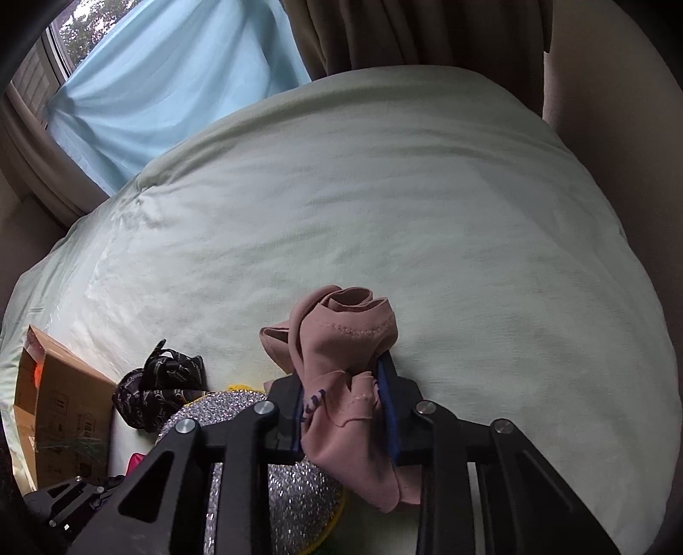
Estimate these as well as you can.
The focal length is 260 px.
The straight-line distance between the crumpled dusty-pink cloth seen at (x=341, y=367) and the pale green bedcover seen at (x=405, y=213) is 13.5 cm.
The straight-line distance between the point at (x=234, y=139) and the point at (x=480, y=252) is 41.2 cm.
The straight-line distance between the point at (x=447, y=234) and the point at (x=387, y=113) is 21.6 cm.
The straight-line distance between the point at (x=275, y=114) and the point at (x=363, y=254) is 32.8 cm.
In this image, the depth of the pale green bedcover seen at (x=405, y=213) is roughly 18.9 cm.
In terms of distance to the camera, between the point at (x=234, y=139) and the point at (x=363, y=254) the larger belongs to the point at (x=234, y=139).
